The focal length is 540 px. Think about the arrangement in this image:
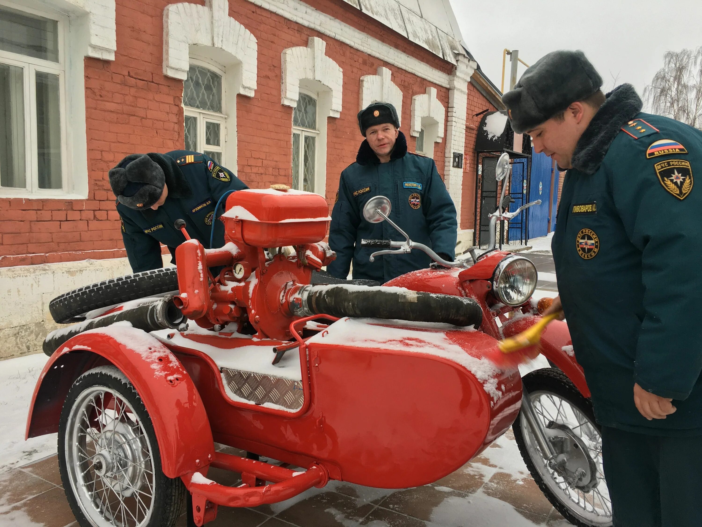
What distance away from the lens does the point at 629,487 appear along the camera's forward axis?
1594 millimetres

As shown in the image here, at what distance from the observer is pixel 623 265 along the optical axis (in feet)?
4.77

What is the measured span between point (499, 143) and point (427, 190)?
34.5 ft

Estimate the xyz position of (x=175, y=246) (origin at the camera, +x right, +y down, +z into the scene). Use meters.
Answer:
(-1.12, -0.11, 3.41)

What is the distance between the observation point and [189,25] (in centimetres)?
598

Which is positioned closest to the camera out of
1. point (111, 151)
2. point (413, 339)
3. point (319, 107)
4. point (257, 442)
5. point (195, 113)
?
point (413, 339)

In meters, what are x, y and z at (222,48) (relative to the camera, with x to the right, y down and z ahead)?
(-1.53, -2.57, 6.41)

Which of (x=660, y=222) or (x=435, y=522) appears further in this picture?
(x=435, y=522)

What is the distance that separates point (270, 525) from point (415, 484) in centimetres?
94

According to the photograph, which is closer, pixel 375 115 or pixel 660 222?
pixel 660 222

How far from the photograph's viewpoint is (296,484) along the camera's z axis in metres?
1.91

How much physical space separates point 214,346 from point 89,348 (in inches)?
20.3

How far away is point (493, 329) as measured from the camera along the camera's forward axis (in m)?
2.22

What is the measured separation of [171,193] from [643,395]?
2.54 meters

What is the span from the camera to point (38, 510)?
2.54 meters

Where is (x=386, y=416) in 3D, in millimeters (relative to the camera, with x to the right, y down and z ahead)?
(120, 515, 1805)

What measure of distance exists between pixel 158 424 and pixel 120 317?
0.72 m

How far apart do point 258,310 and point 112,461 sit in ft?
2.94

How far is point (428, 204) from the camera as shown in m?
3.47

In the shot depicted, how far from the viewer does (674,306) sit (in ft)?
4.22

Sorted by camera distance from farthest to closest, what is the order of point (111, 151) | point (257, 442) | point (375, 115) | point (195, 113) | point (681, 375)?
point (195, 113)
point (111, 151)
point (375, 115)
point (257, 442)
point (681, 375)

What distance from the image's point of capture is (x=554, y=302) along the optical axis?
6.27 ft

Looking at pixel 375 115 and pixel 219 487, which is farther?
pixel 375 115
